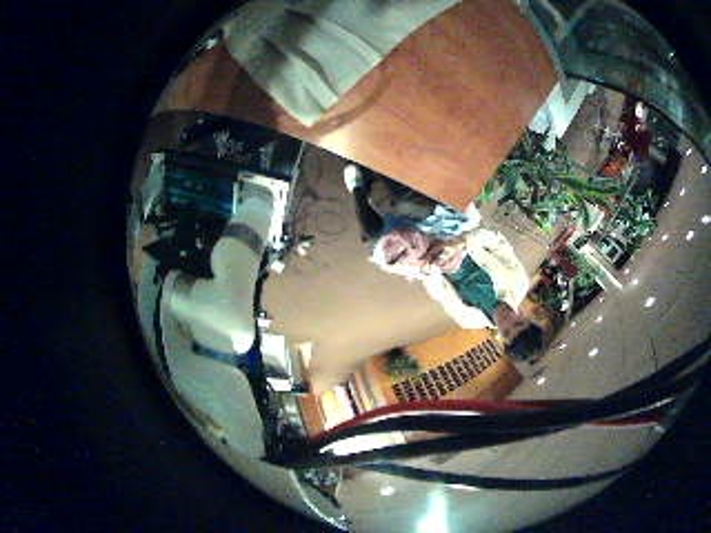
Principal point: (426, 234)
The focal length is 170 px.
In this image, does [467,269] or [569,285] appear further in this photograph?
[569,285]

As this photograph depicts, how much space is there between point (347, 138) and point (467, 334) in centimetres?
547.7

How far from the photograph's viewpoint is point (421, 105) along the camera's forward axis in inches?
10.94

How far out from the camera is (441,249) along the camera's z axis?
67.2 cm

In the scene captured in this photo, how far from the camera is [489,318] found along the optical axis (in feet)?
2.557

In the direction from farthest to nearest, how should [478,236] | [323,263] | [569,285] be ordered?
[569,285]
[323,263]
[478,236]

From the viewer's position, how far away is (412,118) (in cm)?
29.0

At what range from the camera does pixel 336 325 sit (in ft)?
6.660

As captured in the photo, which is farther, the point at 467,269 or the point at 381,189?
the point at 381,189

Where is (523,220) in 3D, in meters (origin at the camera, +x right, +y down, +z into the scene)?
(1.686, -0.237, 2.647)

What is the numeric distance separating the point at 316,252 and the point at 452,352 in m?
4.538

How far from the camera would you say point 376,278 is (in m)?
1.749

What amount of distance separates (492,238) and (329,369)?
5.261m

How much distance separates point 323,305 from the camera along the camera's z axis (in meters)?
1.646

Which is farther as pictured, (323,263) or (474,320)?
(323,263)

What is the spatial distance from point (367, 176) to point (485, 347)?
5.717m

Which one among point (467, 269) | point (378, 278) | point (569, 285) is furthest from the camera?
point (569, 285)

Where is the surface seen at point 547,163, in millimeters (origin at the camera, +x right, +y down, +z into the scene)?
(621, -365, 692)

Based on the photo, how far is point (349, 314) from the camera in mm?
1977

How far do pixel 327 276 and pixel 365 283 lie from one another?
16.74 inches

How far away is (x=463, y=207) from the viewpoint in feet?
1.679

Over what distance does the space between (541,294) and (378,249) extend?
751.0 centimetres

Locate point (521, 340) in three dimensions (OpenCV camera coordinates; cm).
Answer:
(38.3, 43.1, 54.5)
